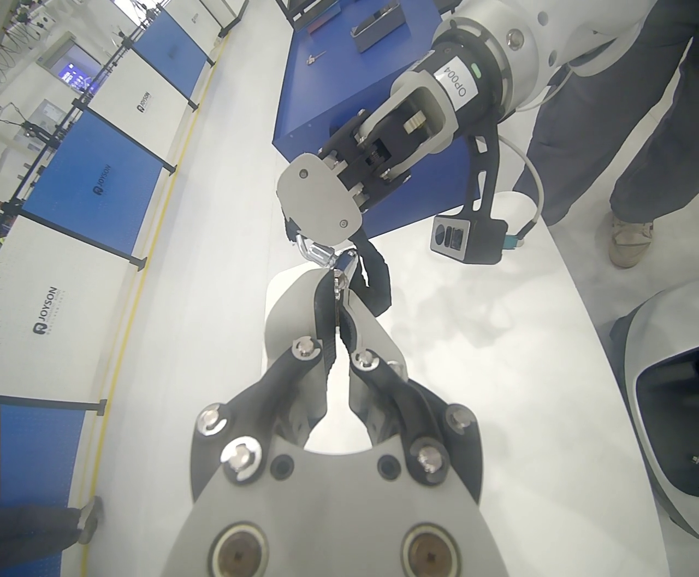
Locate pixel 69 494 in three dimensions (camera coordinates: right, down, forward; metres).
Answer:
(-2.156, 1.638, 1.823)

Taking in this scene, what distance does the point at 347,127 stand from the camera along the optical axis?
0.509 feet

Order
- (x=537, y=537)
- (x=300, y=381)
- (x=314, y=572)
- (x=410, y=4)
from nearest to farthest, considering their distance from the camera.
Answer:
(x=314, y=572) < (x=300, y=381) < (x=537, y=537) < (x=410, y=4)

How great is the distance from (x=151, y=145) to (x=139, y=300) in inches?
84.26

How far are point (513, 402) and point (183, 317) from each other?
7.500 feet

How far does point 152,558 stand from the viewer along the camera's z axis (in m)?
1.372

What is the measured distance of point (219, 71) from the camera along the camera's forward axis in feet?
14.063

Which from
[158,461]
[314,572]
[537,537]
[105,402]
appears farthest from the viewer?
[105,402]

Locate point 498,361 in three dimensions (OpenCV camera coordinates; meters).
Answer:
(0.235, 0.108, 0.379)

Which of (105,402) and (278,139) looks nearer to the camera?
(278,139)

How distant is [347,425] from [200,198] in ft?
9.756

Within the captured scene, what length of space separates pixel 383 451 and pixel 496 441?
15.26 inches

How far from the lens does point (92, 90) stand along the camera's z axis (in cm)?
273.6

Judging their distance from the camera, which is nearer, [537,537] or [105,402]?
[537,537]

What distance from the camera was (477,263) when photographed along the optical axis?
197 millimetres

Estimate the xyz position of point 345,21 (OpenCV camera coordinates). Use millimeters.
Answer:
(19, -773, 708)

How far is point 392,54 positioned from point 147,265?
3.255 meters

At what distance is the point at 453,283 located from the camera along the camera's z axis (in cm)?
45.3

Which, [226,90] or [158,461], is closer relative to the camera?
[158,461]

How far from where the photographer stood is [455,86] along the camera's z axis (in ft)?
0.490

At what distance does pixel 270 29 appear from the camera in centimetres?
379.5

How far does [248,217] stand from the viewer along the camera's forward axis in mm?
2112

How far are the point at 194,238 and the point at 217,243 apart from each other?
454mm
